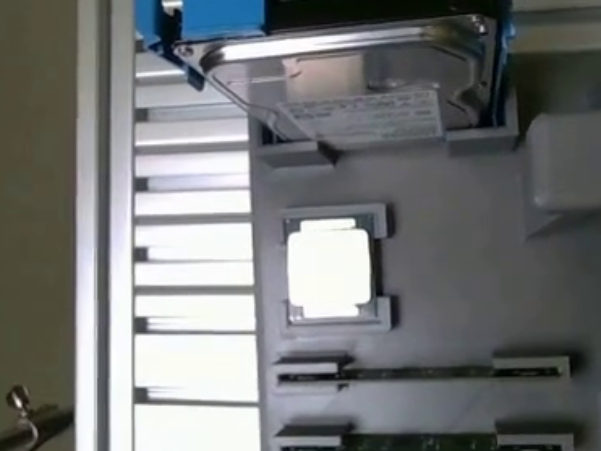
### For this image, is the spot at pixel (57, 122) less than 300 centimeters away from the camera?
yep

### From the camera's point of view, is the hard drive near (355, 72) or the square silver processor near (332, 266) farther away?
the square silver processor

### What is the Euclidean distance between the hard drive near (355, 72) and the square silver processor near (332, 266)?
13.0 centimeters

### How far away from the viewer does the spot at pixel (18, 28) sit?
142.2 centimeters

